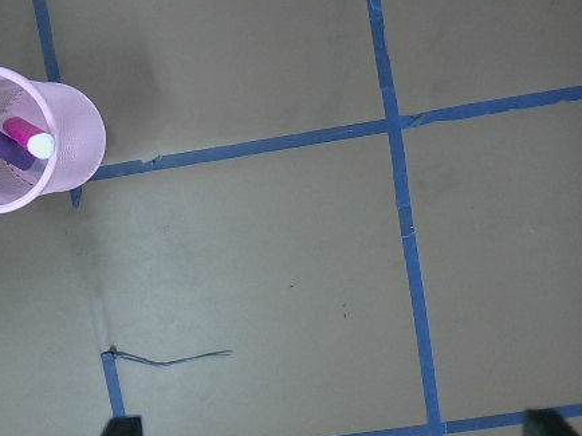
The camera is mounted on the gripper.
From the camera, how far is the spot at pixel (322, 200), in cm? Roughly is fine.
Approximately 47cm.
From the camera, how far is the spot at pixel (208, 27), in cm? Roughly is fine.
Approximately 45cm.
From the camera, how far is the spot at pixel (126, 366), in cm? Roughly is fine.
Approximately 49cm.
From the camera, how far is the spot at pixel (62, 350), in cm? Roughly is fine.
Approximately 49cm.
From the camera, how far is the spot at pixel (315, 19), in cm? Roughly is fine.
Approximately 45cm.
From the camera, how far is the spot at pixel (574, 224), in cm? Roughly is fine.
Approximately 46cm.
